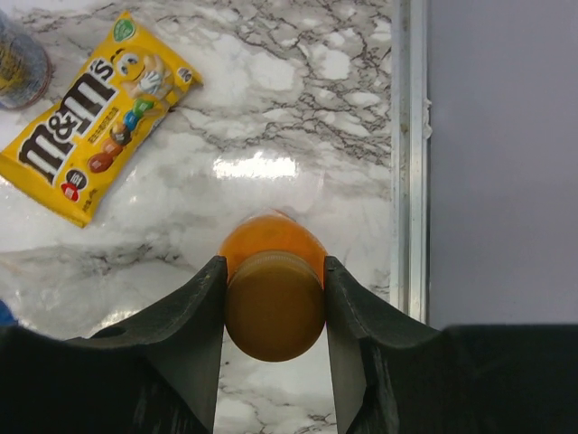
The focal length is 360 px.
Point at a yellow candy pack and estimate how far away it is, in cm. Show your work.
Location: (65, 160)
Edge pixels: (35, 199), (164, 45)
Size in the image = √((164 − 35)² + (199 − 45)²) = 201 px
Actual size ≈ 12.2 cm
Depth = focal length × actual size ÷ size in the image = 360 × 12.2 ÷ 201 = 21.9 cm
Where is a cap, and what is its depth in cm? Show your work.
Location: (274, 305)
Edge pixels: (275, 250), (275, 361)
Size in the image = 361 − 250 = 111 px
Actual size ≈ 3.8 cm
Depth = focal length × actual size ÷ size in the image = 360 × 3.8 ÷ 111 = 12.3 cm
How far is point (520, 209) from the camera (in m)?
0.21
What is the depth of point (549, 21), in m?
0.18
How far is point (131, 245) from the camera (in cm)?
23.5
